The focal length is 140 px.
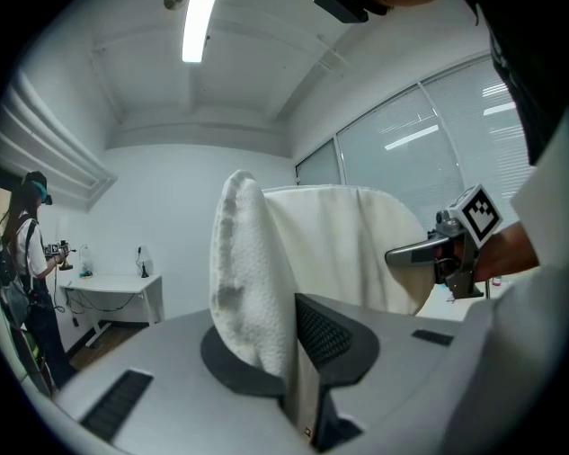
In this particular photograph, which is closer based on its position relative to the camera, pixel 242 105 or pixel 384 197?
pixel 384 197

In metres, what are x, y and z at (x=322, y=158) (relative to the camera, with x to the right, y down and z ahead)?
(0.552, -1.010, 1.822)

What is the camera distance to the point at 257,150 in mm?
2260

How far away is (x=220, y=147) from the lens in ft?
5.971

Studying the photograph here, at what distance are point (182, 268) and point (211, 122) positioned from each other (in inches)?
94.64

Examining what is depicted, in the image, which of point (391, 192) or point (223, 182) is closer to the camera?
point (391, 192)

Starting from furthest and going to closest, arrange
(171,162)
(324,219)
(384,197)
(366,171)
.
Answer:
(171,162) → (366,171) → (384,197) → (324,219)

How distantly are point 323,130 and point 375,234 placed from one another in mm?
2214

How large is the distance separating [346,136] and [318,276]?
1.895m

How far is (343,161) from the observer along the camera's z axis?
1501 mm

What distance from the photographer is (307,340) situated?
0.261 feet

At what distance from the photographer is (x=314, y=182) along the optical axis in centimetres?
200.8

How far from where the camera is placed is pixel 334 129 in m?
1.544

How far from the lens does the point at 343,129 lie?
1439 mm

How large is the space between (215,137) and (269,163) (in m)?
1.043

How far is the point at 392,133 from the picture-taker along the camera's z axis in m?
0.957

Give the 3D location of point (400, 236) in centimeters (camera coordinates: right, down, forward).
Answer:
(18.1, 1.5, 17.4)
